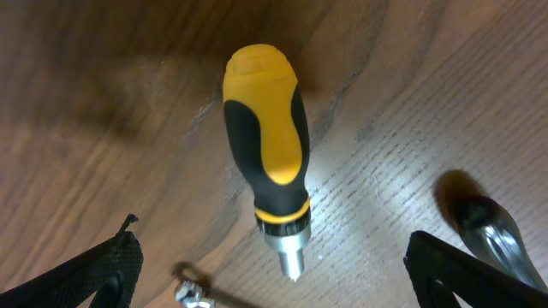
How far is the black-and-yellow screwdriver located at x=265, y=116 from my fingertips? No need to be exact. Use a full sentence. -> The straight-line distance between the gripper tips and the black-and-yellow screwdriver located at x=265, y=116 is 5 centimetres.
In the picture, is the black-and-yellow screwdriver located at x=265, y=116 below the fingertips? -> No.
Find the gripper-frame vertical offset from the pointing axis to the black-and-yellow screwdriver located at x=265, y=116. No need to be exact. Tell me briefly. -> Move 4 centimetres up.
